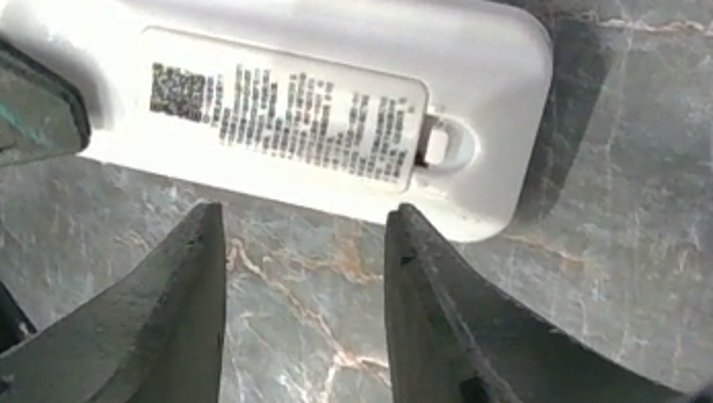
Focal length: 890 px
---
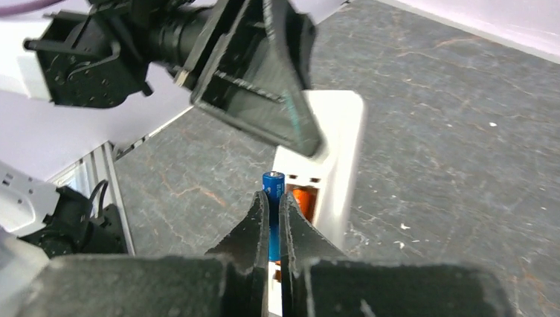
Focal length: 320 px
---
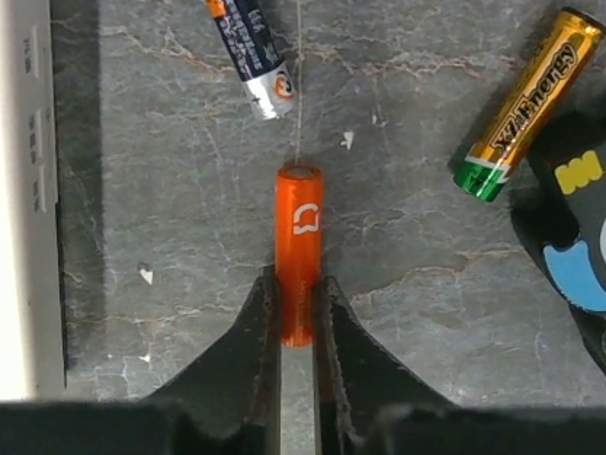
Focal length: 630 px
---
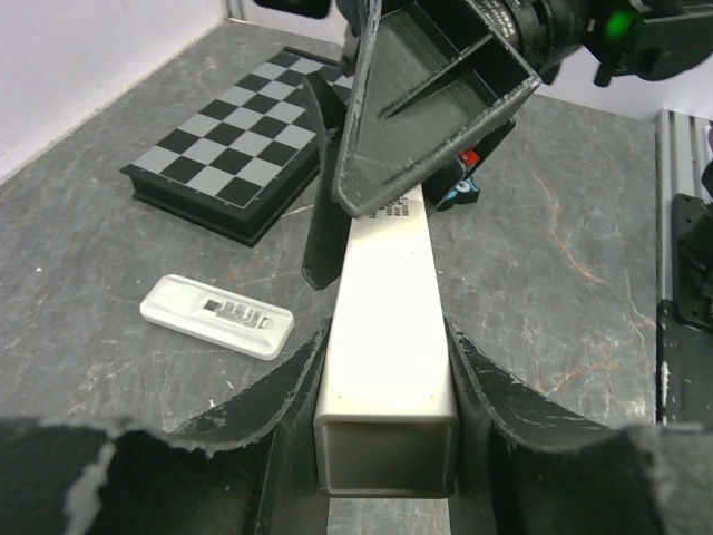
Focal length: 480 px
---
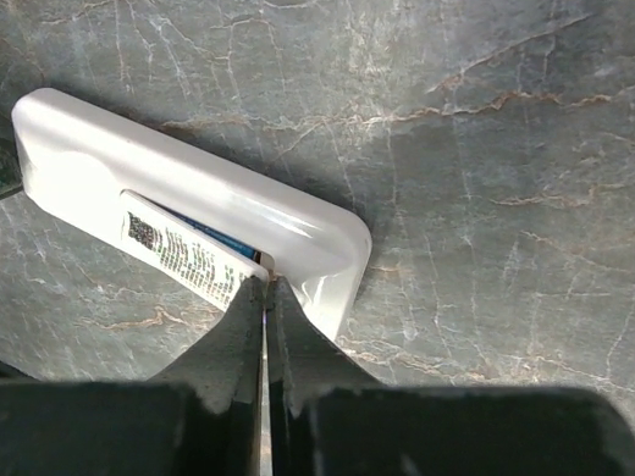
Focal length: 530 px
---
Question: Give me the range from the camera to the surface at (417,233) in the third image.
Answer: 5.9 inches

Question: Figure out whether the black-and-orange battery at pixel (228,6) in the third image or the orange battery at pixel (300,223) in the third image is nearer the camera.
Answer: the black-and-orange battery

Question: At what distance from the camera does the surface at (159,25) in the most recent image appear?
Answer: 5.9 inches

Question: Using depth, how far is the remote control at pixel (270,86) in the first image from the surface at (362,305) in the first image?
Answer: 3.2 inches

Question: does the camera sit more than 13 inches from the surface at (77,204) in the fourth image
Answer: yes

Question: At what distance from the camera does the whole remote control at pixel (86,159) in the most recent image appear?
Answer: 6.4 inches

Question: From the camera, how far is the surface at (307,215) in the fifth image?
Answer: 6.0 inches

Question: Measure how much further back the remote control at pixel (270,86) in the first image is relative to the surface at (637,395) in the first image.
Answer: 3.6 inches

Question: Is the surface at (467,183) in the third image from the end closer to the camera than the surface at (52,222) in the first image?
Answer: yes

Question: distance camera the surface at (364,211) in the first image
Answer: 7.1 inches

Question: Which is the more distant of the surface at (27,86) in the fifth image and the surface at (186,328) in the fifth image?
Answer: the surface at (186,328) in the fifth image

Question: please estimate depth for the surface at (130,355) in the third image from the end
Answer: 6.3 inches

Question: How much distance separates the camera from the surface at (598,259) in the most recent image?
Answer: 5.4 inches

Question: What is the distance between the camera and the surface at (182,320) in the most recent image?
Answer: 8.8 inches

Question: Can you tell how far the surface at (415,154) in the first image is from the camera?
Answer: 6.7 inches

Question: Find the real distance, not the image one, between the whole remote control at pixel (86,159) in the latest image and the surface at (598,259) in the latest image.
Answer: 5.9 inches

